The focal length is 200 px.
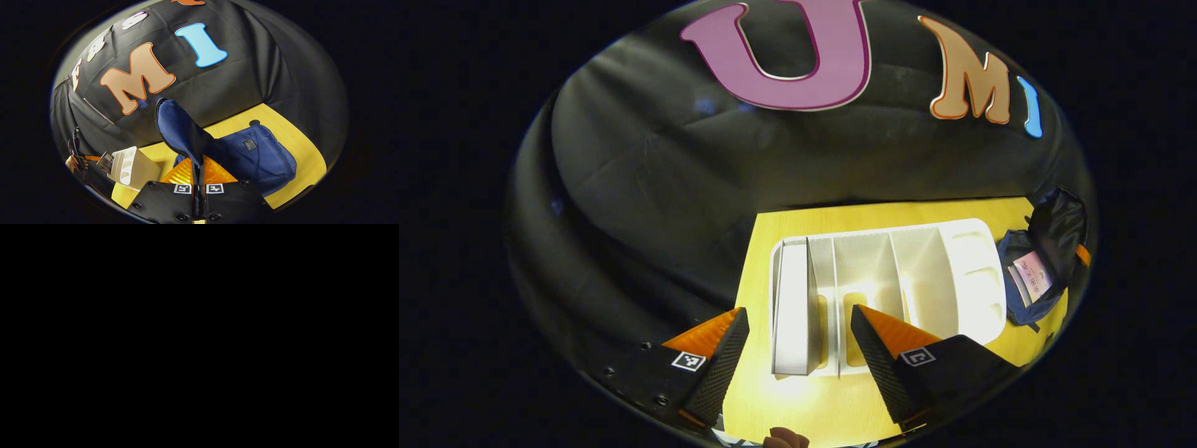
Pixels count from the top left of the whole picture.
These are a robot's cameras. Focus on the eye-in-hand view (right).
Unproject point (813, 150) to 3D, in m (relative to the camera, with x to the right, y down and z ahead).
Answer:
(0.029, -0.172, 0.360)

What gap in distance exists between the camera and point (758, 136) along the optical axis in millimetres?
326

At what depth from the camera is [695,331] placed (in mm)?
89

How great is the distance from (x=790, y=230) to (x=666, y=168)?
1.133 feet

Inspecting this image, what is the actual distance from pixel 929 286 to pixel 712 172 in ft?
1.62

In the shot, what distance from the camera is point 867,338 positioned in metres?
0.10

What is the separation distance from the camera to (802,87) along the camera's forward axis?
23.0cm

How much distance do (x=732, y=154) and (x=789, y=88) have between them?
0.19 m

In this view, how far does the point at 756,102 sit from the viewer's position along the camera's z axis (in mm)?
257

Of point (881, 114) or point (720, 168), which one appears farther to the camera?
point (720, 168)

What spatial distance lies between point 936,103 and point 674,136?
1.637ft

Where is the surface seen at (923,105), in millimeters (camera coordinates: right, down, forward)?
(226, -256, 239)

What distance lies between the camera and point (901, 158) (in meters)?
0.36

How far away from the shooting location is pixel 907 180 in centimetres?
41.8

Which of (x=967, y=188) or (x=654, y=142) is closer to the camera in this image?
(x=654, y=142)

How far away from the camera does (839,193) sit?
46.3 centimetres

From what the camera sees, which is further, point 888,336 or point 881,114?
point 881,114
